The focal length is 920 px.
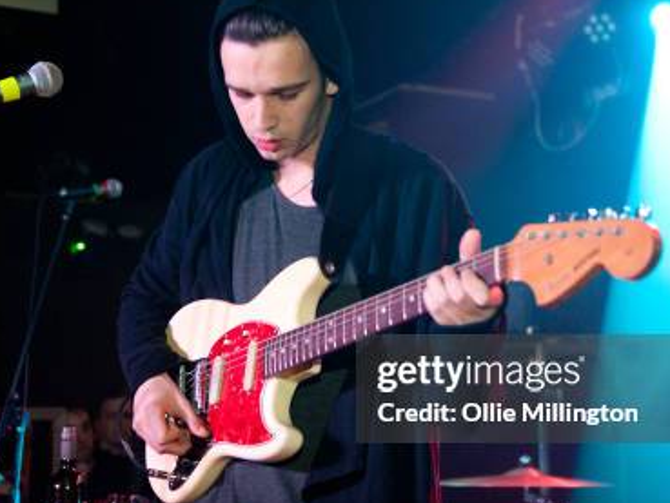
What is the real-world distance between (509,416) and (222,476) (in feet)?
3.02

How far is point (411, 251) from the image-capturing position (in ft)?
6.29

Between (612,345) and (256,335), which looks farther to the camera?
(612,345)

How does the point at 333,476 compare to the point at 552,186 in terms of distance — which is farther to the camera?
the point at 552,186

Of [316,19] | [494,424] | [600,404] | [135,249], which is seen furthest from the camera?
[135,249]

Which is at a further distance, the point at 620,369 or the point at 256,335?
the point at 620,369

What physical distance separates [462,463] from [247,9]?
3094mm

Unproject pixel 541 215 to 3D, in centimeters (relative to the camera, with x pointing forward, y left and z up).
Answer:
(531, -116, 20)

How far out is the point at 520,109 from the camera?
215 inches

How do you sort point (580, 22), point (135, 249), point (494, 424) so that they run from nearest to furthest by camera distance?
point (494, 424) → point (580, 22) → point (135, 249)

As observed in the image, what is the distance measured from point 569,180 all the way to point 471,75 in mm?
814

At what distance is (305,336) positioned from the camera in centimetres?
183

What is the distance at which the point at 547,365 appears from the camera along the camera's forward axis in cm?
243

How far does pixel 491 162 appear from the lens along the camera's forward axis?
18.4 ft

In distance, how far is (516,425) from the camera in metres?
3.08

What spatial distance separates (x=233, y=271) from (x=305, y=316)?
0.86 ft

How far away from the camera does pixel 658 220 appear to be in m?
4.70

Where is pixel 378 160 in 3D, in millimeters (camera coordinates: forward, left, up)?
(2002, -92, 195)

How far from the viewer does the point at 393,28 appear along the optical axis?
4.90m

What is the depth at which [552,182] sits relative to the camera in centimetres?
523

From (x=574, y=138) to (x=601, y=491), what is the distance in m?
1.82

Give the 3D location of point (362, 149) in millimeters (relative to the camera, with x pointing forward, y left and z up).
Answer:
(2023, -58, 221)

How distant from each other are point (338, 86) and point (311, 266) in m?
0.49
